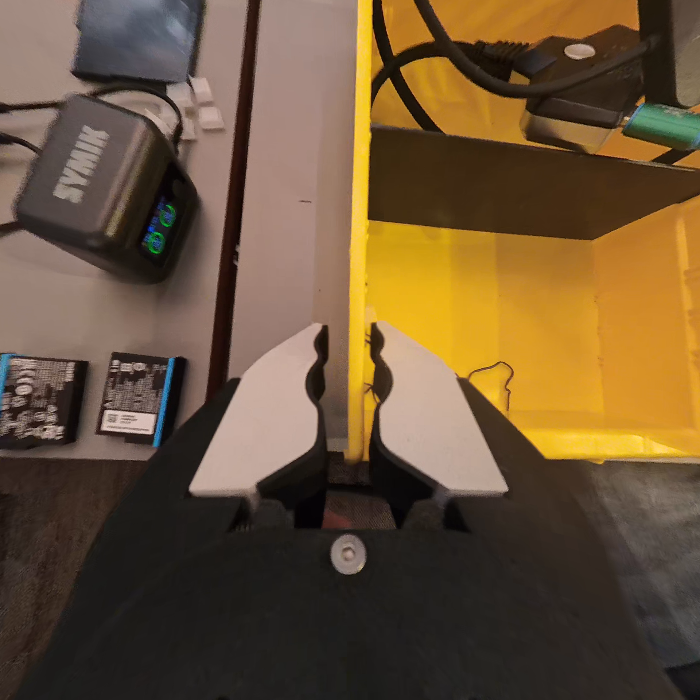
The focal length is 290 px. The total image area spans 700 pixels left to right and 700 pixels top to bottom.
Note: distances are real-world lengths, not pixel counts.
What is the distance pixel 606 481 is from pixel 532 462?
242 mm

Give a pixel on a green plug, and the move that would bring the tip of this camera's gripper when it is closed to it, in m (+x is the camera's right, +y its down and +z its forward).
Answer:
[667,125], offset (0.136, -0.086, -0.016)

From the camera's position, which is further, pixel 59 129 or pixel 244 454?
pixel 59 129

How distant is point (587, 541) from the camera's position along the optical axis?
0.177ft

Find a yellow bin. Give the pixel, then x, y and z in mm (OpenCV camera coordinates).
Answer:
[357,227], at (3, -46, 110)

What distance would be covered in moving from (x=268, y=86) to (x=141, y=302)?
0.570 feet

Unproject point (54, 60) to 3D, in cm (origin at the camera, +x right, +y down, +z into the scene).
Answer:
(-20.0, -19.6, 19.9)

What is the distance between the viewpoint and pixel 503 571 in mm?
47

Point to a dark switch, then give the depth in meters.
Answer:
(583, 90), 0.134 meters

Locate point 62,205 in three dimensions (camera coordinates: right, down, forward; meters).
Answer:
(-0.134, -0.068, 0.137)

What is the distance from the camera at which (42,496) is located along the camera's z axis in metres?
0.76

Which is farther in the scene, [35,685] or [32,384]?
[32,384]

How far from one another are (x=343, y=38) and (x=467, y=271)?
19.6cm

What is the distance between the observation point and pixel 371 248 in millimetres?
204

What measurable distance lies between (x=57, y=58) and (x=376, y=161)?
0.24 meters

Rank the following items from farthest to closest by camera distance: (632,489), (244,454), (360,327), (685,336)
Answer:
(632,489) > (685,336) > (360,327) > (244,454)

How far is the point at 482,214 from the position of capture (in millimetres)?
192

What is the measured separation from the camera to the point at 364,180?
0.366ft

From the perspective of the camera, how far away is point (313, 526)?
18.1cm

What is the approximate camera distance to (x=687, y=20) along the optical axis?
11.7 centimetres
